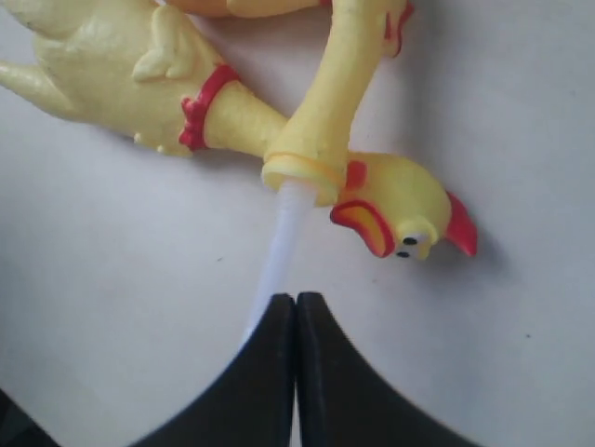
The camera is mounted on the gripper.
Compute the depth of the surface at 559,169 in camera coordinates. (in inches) 9.4 inches.
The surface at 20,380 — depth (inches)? 12.9 inches.
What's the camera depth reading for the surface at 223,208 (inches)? 11.6 inches.
